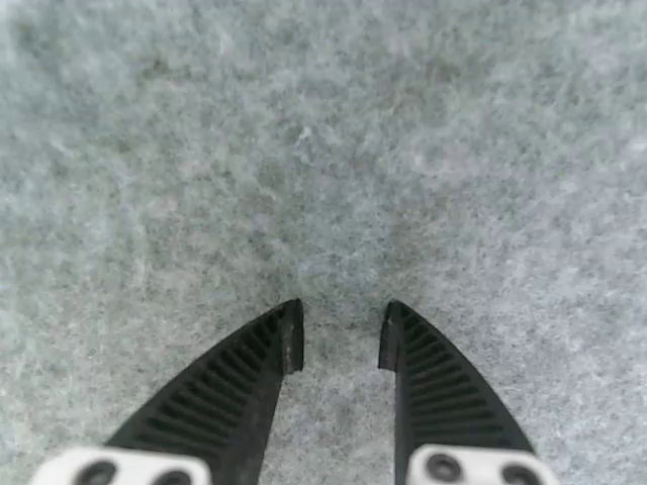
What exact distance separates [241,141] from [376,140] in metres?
0.030

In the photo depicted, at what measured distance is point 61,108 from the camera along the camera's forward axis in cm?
9.9

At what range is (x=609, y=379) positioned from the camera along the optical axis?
12.0cm

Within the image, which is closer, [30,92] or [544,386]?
[30,92]

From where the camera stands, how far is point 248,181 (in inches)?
4.11

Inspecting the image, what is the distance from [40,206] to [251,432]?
0.070 meters

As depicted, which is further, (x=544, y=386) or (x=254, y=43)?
(x=544, y=386)

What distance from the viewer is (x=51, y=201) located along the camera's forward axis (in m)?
0.105

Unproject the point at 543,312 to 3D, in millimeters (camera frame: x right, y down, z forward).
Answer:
(56, 19, 115)

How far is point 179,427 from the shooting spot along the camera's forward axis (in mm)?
80

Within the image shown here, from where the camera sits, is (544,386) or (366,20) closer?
(366,20)

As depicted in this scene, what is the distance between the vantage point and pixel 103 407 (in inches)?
4.66

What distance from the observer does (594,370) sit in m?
0.119

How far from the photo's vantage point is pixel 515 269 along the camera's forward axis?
0.365 ft

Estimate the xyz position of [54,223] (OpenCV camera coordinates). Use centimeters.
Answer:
(-6.1, -0.3, 10.6)

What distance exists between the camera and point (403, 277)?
0.112m

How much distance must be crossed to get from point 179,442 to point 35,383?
0.062 m

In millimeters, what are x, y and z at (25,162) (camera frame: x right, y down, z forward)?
(-65, -16, 102)

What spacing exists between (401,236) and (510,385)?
1.97 inches

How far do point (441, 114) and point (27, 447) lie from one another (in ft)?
0.437

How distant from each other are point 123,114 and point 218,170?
23 mm
